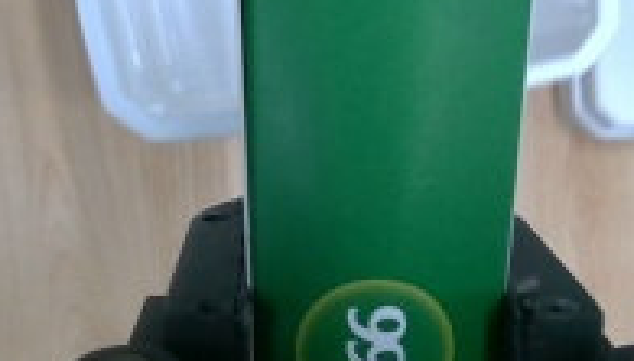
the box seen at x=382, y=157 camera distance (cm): 8
